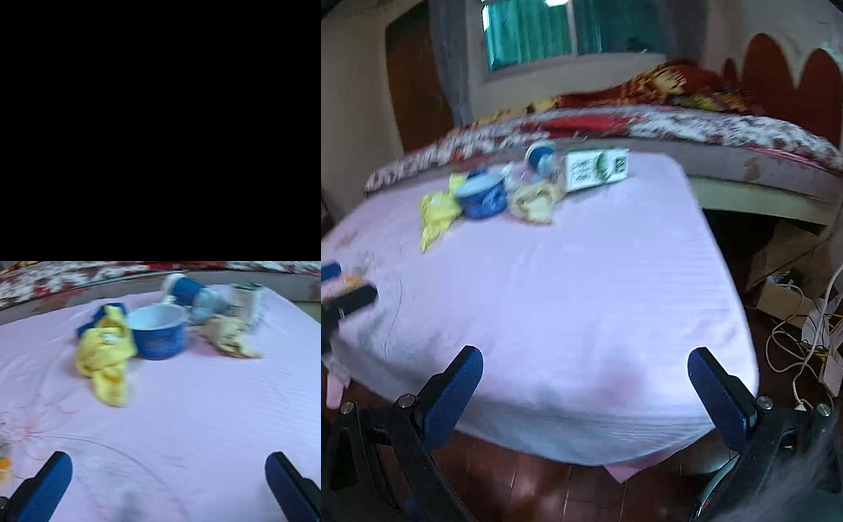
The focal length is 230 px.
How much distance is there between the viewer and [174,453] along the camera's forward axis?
19.7 centimetres

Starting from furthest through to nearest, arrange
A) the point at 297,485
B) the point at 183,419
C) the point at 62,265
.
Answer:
the point at 62,265 → the point at 183,419 → the point at 297,485

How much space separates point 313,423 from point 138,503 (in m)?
0.182

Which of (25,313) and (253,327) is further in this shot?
(25,313)

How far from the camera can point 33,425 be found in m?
0.236

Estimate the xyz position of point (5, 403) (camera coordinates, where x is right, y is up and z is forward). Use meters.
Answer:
(-0.213, -0.018, 0.269)

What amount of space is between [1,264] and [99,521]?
7.159ft

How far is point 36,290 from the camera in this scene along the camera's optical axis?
538mm

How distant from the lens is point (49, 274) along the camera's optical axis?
0.538 m

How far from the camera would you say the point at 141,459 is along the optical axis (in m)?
0.196

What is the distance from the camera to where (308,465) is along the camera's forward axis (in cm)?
16.6

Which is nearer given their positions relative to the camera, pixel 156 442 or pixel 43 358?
pixel 156 442

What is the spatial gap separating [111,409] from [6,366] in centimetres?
25.0

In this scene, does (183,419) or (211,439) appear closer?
(211,439)

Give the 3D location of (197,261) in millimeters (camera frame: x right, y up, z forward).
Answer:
(99, 351, 555)

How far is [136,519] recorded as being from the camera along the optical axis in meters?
0.155

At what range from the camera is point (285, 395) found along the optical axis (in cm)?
23.3

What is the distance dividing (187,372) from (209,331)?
76 millimetres

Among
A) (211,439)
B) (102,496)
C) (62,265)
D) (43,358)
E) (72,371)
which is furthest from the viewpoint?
(62,265)

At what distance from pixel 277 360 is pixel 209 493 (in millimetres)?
204

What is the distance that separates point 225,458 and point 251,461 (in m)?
0.022

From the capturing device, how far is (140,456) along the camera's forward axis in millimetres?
199

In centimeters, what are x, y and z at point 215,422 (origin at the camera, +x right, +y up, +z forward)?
(5.3, -2.9, 21.9)
